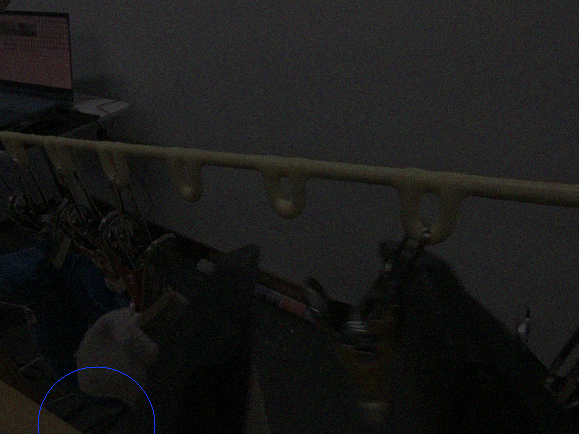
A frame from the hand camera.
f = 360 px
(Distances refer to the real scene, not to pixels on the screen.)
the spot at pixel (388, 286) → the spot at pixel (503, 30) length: 68.7 centimetres
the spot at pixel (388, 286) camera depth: 10.1 centimetres
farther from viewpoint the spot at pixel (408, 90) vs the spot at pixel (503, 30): the spot at pixel (408, 90)
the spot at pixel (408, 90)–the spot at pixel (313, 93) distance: 20.9 centimetres
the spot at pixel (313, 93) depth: 80.3 centimetres
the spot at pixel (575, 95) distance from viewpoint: 59.1 centimetres
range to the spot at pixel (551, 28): 56.7 centimetres
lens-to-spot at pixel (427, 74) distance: 68.1 centimetres
